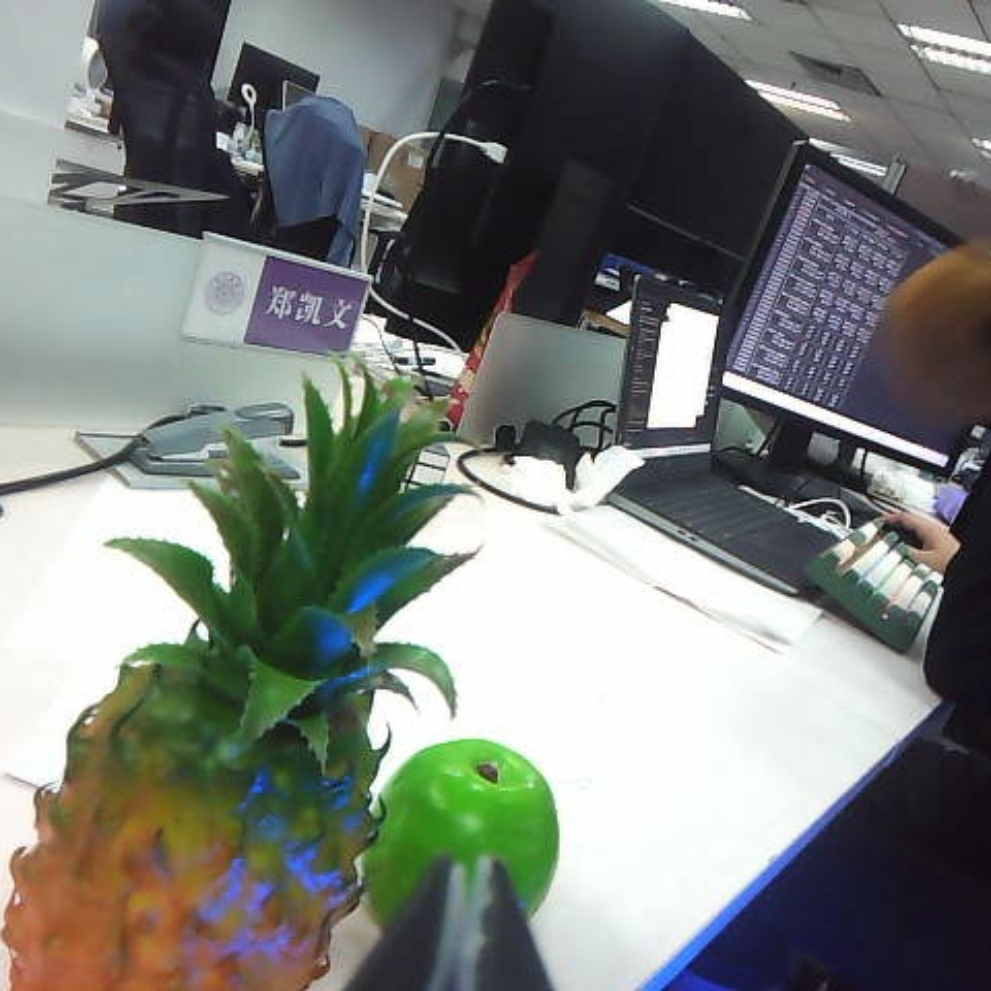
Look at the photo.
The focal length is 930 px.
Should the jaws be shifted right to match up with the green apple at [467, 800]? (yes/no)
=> no
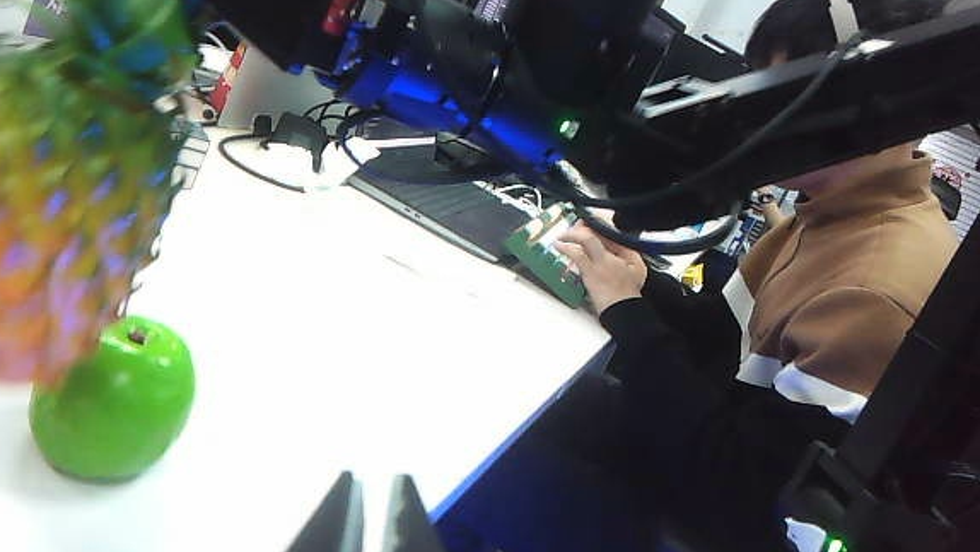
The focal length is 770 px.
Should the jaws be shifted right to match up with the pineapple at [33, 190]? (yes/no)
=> no
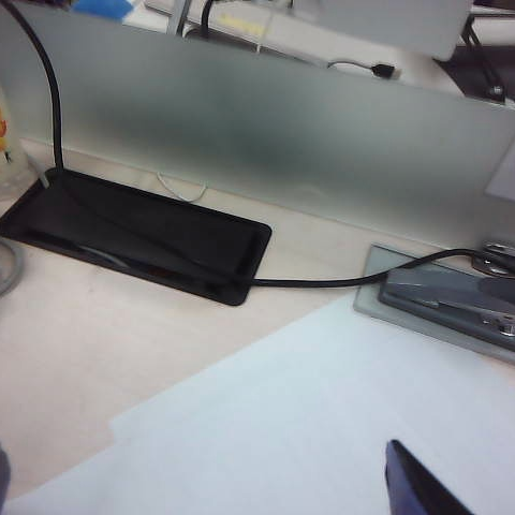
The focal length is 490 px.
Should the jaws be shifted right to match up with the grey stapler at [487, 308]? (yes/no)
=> yes
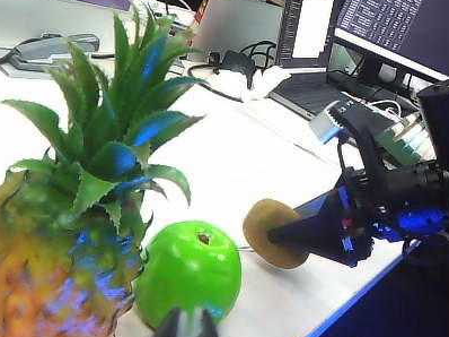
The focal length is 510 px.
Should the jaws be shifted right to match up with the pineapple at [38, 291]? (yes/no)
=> no
